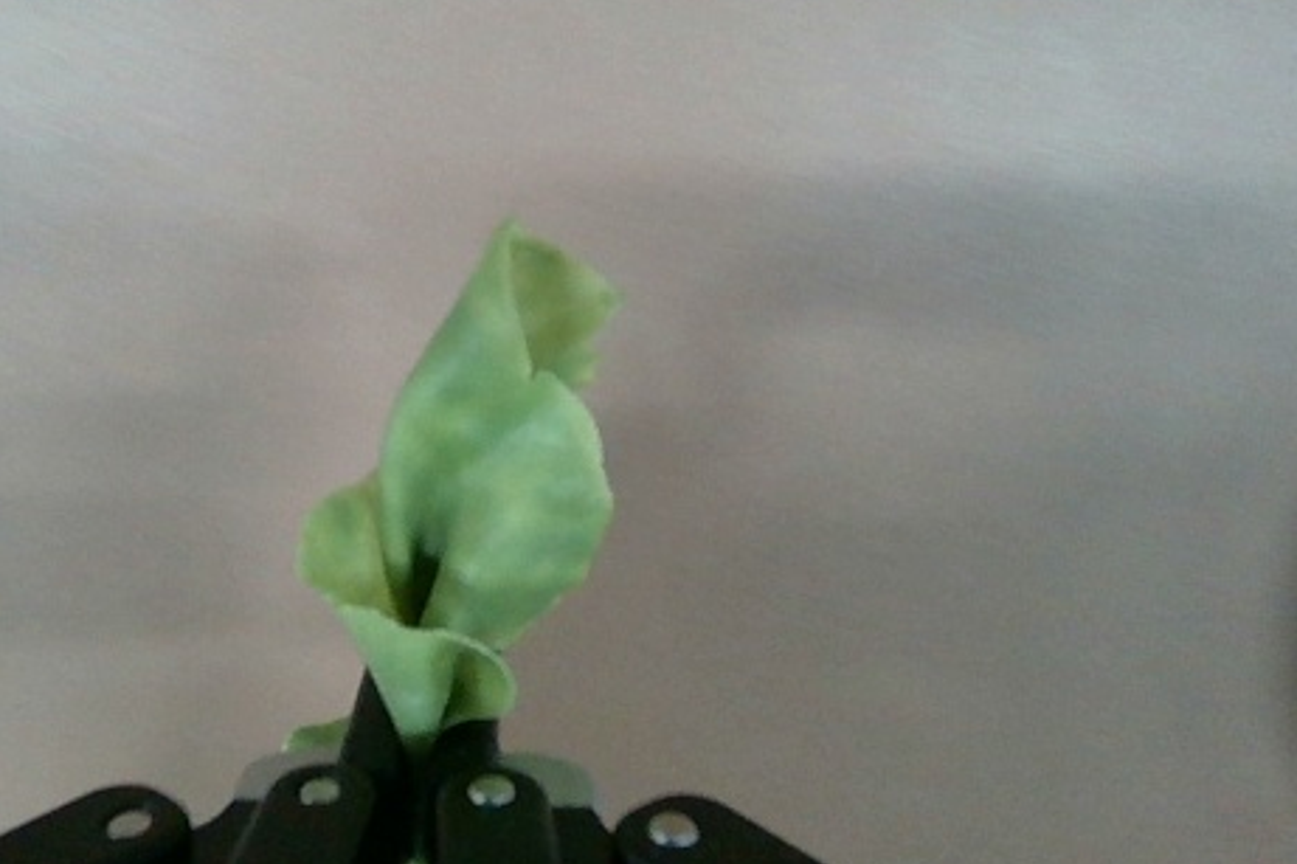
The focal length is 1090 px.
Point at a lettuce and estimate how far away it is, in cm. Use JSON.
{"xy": [479, 488], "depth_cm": 13.7}
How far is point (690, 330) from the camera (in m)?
0.240
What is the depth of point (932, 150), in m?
0.236
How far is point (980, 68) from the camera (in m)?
0.233
